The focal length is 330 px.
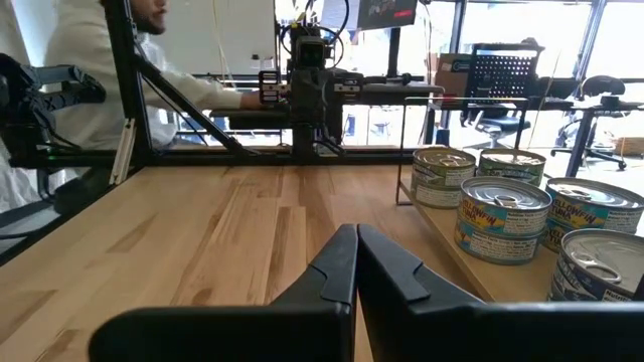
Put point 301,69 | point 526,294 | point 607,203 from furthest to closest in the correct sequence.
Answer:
point 301,69 > point 607,203 > point 526,294

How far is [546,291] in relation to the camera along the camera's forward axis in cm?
29.6

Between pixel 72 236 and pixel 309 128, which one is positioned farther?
pixel 309 128

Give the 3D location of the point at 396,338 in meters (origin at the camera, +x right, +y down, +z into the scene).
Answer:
(0.013, 0.031, 0.065)

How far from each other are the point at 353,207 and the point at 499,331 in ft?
1.717

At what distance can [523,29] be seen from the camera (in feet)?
9.638

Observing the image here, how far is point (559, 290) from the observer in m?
0.248

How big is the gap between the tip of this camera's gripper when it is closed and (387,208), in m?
0.457

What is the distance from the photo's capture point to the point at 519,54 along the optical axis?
156.1 cm

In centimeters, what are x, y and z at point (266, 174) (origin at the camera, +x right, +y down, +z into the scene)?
(-13.4, -1.6, 69.8)

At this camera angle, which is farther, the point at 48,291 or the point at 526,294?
the point at 48,291

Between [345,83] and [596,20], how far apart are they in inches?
136.22

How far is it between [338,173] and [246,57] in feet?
8.348

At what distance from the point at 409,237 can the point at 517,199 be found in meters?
0.169

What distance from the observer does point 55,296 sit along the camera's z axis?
33.8 cm

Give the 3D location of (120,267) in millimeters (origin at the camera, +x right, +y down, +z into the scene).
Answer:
(-247, 101, 384)

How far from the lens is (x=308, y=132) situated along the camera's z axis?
0.744m

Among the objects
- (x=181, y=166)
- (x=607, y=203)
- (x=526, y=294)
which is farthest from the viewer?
(x=181, y=166)

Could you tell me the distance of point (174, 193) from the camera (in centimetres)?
59.3

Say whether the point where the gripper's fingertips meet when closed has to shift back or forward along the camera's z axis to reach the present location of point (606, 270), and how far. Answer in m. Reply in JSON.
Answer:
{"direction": "forward", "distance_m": 0.114}

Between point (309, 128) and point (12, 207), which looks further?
point (12, 207)

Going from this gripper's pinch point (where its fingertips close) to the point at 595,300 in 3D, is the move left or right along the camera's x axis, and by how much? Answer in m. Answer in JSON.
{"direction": "right", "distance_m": 0.169}

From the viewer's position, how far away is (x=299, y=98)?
55.6cm

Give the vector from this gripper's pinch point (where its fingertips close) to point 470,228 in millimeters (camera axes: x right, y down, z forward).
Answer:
(137, 30, 232)

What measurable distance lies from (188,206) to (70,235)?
0.521 feet

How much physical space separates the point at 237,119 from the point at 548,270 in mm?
958

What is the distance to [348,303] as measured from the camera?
59 millimetres
